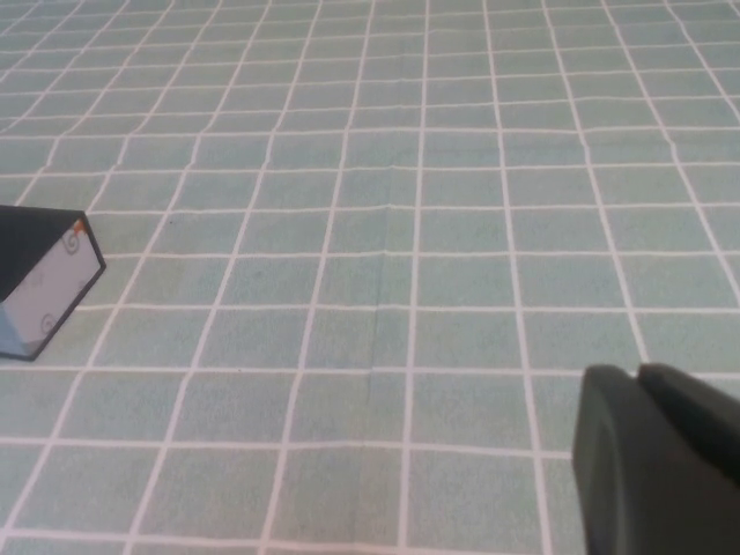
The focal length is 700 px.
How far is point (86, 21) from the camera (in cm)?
64.5
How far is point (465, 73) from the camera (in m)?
0.506
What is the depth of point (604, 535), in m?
0.104
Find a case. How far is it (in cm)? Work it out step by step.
Position in the image: (45, 281)
Endpoints: (53, 209), (53, 335)
Span in pixels = 335 - 209 = 126 px
Actual span ≈ 6.4 cm
Distance = focal length * actual span / span in pixels = 700 * 6.4 / 126 = 35.6 cm
